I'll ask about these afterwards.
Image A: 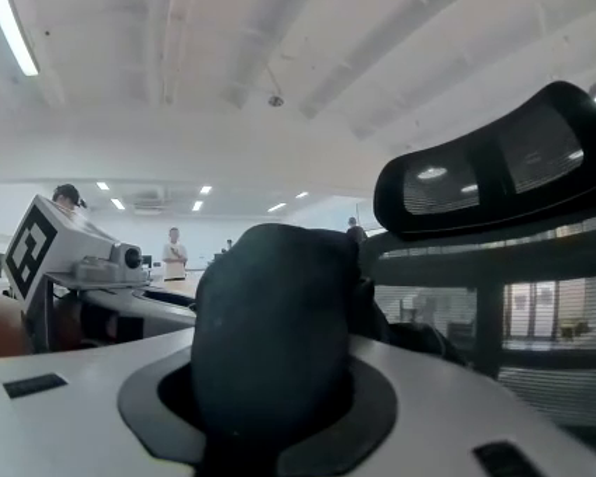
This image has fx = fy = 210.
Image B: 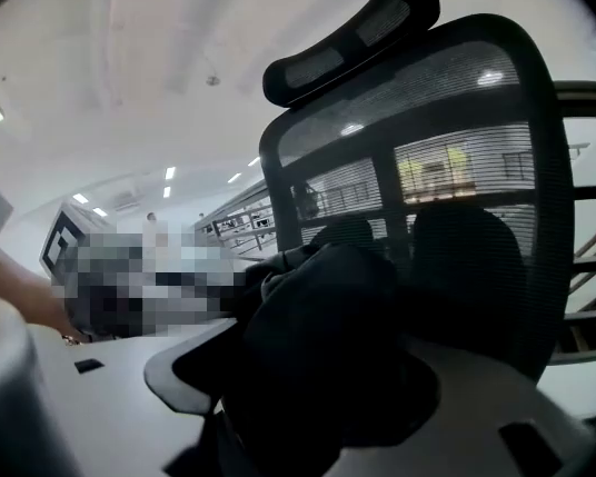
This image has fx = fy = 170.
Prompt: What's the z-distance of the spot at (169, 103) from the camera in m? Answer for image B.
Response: approximately 2.05 m

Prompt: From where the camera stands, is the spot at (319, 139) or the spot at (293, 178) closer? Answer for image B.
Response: the spot at (319, 139)

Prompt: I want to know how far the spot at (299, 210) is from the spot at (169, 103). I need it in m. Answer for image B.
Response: approximately 3.73 m

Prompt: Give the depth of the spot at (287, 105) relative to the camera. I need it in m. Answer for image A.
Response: approximately 3.55 m

